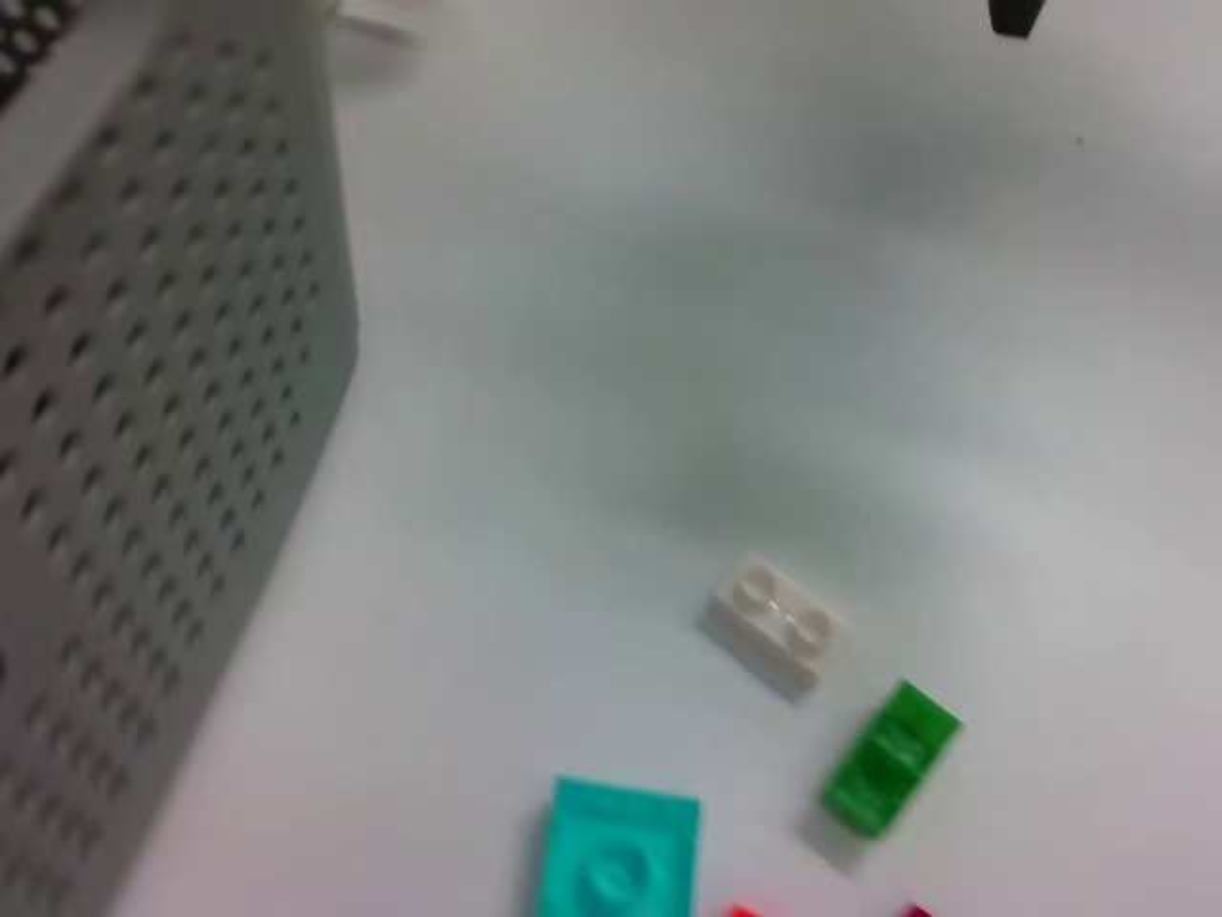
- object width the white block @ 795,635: 1.8 centimeters
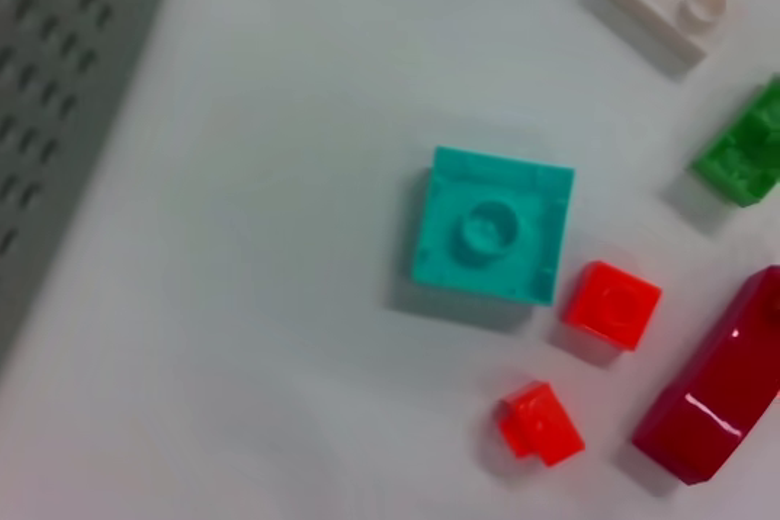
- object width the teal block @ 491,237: 3.2 centimeters
